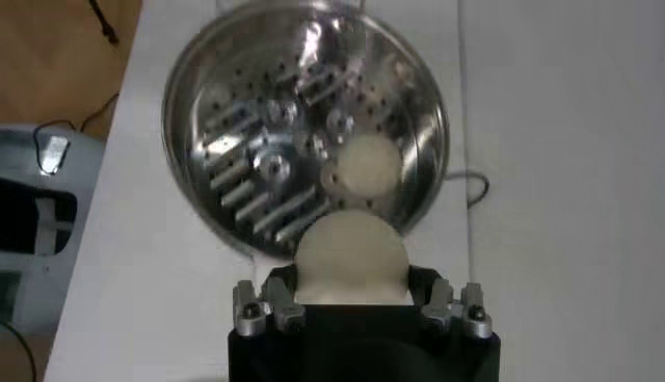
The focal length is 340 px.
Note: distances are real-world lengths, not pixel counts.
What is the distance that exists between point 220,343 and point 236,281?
0.085 metres

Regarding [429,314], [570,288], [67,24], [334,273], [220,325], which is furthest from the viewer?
[67,24]

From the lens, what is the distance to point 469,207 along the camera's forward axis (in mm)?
600

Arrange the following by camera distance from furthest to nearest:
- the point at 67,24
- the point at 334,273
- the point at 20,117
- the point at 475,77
1. the point at 67,24
2. the point at 20,117
3. the point at 475,77
4. the point at 334,273

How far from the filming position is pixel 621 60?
2.413ft

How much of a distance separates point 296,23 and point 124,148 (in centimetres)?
32.6

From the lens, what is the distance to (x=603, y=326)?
55.7 centimetres

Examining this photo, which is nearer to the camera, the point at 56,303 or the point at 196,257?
the point at 196,257

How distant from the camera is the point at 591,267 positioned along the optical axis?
1.917 feet

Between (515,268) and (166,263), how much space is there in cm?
54.8

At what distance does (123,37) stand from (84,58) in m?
0.165

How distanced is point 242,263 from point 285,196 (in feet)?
0.560

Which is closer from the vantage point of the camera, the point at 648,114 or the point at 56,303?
the point at 648,114

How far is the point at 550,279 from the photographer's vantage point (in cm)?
56.6

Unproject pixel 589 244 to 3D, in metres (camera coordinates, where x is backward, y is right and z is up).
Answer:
(-0.596, 0.448, -0.092)

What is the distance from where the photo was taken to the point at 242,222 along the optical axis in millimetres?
378

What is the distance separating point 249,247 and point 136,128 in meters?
0.354

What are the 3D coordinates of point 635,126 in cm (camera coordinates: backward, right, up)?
(-68.5, 60.7, 13.5)

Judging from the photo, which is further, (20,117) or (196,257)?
(20,117)

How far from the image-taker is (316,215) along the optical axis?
39.6 centimetres

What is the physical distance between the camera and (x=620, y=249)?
1.987ft

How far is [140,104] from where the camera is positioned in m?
0.539

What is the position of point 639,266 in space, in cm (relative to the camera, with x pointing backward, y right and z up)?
(-60.4, 54.3, -13.2)
